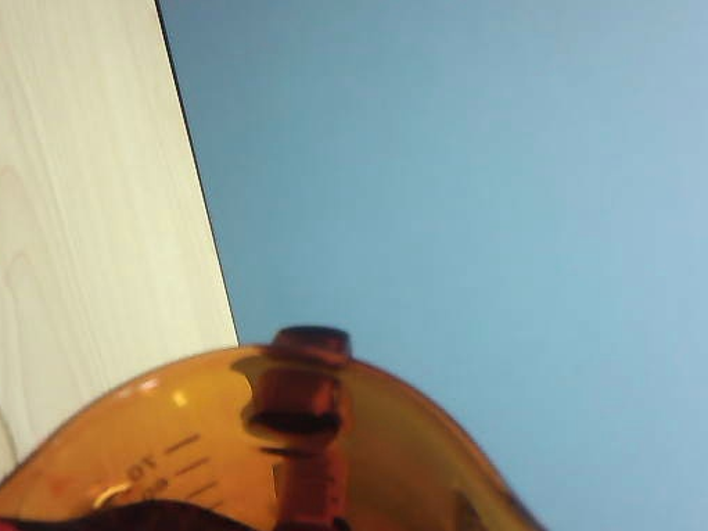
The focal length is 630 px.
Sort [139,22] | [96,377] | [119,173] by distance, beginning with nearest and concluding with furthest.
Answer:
[96,377]
[119,173]
[139,22]

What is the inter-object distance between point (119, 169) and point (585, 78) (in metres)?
0.331

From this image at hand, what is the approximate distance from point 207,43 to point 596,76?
0.305 meters

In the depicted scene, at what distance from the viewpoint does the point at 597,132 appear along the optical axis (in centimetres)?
44.1

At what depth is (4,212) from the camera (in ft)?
1.136

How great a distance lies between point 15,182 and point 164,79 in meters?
0.195

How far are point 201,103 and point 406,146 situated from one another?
7.17 inches

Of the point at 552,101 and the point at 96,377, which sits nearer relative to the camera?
the point at 96,377

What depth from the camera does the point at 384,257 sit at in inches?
19.70

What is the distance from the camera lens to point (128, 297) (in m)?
0.427

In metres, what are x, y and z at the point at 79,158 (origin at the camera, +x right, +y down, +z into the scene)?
(-0.179, -0.070, 0.409)

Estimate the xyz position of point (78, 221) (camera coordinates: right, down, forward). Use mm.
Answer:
(-175, -28, 397)

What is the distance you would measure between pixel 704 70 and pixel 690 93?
0.64 inches

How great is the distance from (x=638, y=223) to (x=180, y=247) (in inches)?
13.27

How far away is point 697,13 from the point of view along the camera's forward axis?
0.412m

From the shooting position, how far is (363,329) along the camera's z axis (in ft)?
1.687

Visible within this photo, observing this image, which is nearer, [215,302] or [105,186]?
[105,186]

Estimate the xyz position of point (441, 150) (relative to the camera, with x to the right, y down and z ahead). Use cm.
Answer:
(6.6, -8.7, 47.5)

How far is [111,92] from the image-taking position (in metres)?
0.452

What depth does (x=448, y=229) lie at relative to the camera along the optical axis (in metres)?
0.482

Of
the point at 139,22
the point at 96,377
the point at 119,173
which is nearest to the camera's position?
the point at 96,377

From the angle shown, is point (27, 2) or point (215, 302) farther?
point (215, 302)

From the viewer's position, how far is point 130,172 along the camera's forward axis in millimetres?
454
